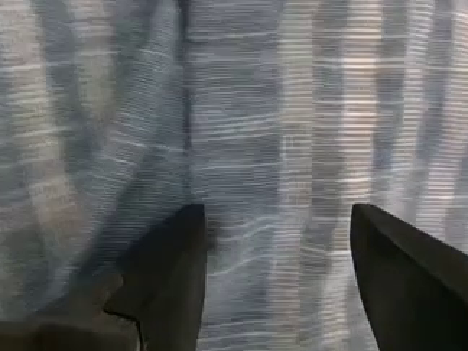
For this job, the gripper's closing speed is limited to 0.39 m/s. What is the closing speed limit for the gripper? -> 0.39 m/s
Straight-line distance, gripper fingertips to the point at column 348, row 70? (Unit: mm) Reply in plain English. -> Straight-line range from the fingertips to the point at column 348, row 70: 43 mm.
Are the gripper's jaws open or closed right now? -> Open
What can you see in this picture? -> Striped blue-grey and pale fabric with folds, and two dark gripper fingers at the bottom.
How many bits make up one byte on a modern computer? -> Eight bits
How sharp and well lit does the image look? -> It is rather soft and blurry, with dim light that leaves the left side darker.
